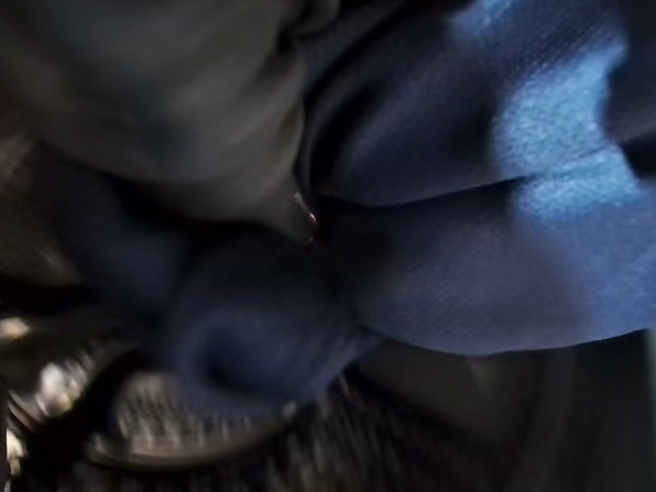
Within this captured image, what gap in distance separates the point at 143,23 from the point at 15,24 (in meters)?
0.02

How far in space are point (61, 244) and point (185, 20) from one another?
2.30 inches

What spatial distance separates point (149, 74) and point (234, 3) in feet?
0.06

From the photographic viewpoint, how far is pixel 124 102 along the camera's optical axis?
0.203 ft

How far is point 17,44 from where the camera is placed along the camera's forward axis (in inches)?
2.08

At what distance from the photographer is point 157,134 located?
68 millimetres

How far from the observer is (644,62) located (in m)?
0.06

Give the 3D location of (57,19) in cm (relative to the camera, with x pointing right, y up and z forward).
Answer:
(-3.7, 3.1, 4.8)

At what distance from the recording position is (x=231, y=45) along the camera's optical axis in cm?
5.8

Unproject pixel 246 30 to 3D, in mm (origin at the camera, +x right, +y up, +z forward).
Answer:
(-13, 34, 57)

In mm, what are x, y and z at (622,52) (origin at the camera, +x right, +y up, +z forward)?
(50, 33, 62)

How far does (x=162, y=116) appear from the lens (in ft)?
0.21

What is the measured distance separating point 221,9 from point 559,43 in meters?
0.05

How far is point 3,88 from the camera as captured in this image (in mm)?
61

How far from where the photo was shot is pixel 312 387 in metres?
0.07

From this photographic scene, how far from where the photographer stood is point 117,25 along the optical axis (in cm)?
4.9

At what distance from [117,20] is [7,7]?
0.01 meters
